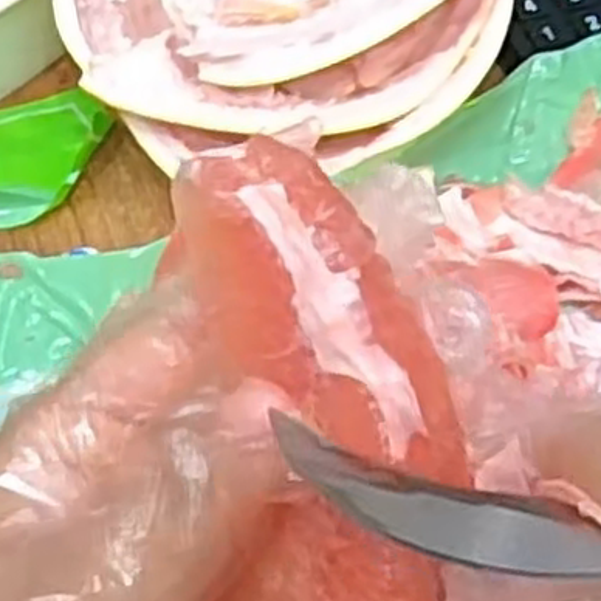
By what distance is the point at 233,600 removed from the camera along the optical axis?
0.643ft

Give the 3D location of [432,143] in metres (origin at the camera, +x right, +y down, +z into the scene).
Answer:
(0.049, -0.058, 0.382)

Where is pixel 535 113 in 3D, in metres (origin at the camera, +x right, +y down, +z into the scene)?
(0.090, -0.072, 0.394)

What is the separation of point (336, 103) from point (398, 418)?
21.6 centimetres

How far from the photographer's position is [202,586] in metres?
0.17

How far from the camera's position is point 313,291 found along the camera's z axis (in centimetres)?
18.2

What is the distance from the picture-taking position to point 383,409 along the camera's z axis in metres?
0.18

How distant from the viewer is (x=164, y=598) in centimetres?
17.0

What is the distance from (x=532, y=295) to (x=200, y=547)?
0.18m

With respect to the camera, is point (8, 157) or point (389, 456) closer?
point (389, 456)

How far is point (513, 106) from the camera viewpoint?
1.286 feet

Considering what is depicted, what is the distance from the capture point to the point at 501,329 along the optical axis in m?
0.31

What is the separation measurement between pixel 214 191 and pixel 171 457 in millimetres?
48

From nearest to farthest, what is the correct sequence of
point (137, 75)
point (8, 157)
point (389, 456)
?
1. point (389, 456)
2. point (137, 75)
3. point (8, 157)

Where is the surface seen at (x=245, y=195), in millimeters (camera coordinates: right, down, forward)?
(-10, -19, 184)

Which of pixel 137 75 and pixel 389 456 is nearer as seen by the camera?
pixel 389 456

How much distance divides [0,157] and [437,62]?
170 millimetres

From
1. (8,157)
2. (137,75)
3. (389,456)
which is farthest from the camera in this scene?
(8,157)

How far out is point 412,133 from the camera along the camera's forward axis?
378 millimetres

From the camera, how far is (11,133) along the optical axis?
40.4cm

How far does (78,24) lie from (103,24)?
0.059 ft

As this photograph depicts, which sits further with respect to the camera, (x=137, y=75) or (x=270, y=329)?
(x=137, y=75)

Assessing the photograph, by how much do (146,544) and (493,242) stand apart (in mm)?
220
